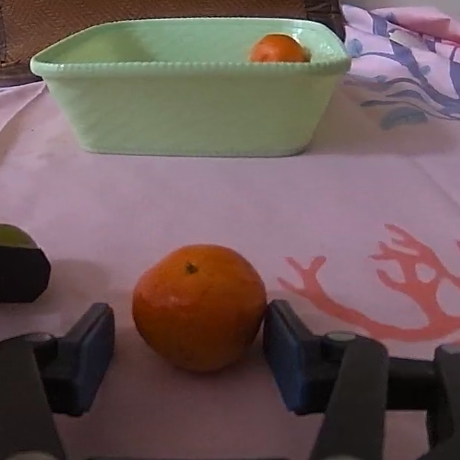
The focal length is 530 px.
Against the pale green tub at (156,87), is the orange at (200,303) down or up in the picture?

down

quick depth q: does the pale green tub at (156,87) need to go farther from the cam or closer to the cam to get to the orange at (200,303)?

closer

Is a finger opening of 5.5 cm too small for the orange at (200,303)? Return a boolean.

false

